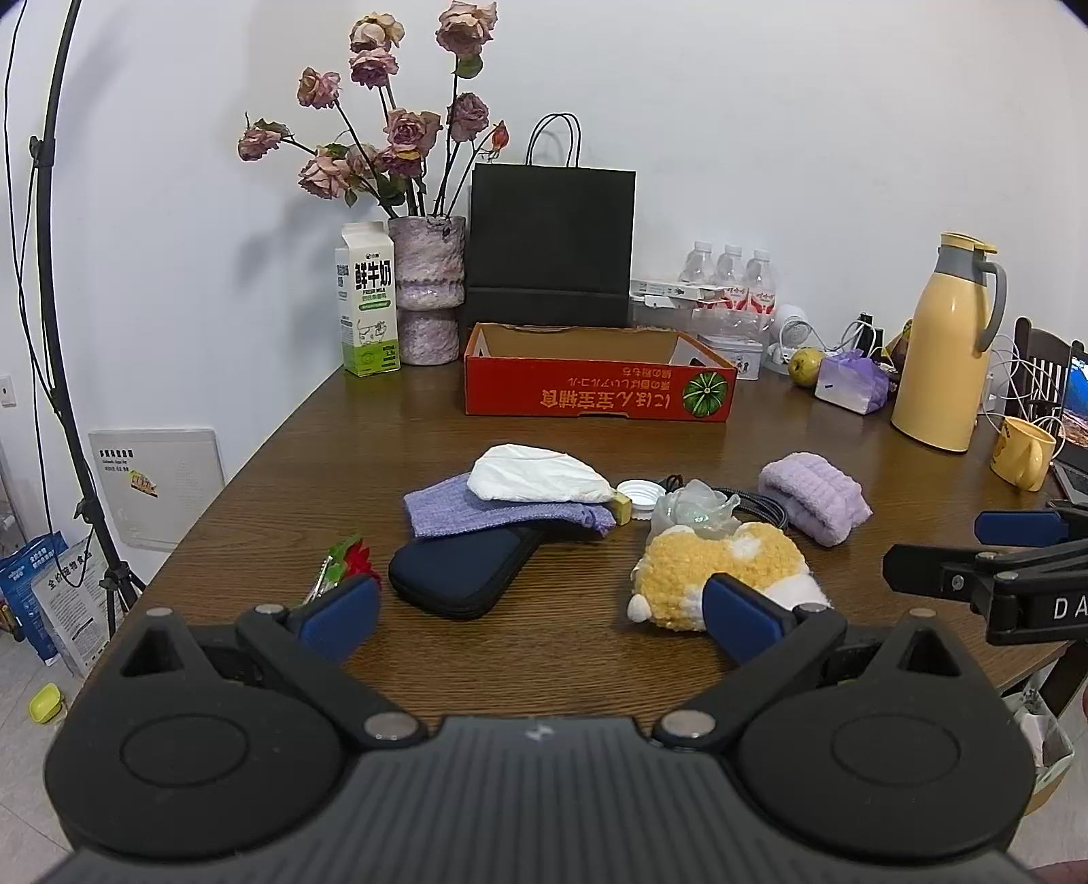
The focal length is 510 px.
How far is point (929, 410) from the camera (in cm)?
56.7
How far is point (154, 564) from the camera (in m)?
1.04
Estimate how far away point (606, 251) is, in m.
0.74
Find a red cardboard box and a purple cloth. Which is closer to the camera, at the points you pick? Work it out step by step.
Red cardboard box: pixel (519, 369), depth ≈ 56.8 cm
Purple cloth: pixel (440, 511), depth ≈ 34.2 cm
Depths: 34.2 < 56.8
Closer: purple cloth
